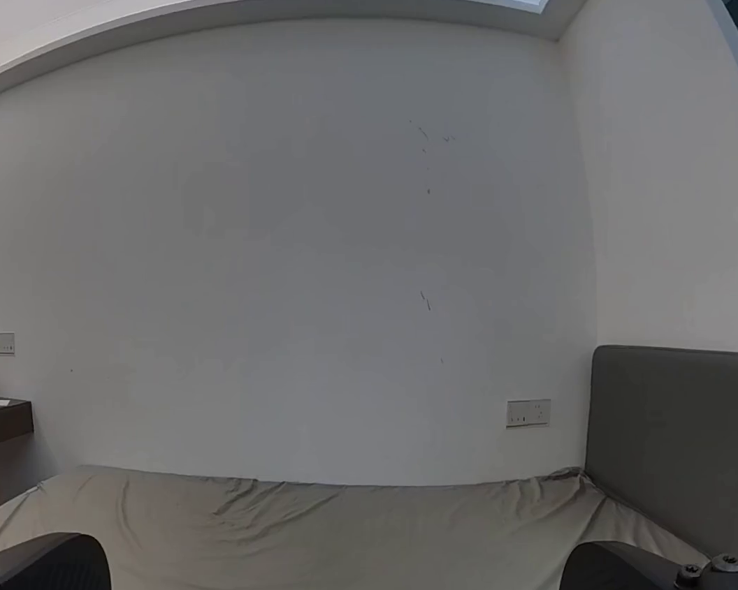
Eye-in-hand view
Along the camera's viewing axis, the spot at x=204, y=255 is 133.6cm out.
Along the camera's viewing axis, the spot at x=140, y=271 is 131.8cm out.
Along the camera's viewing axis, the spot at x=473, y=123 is 143.2cm out.
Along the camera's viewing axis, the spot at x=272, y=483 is 124.7cm out.
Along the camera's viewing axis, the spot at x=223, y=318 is 131.7cm out.
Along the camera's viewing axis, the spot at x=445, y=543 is 87.2cm out.
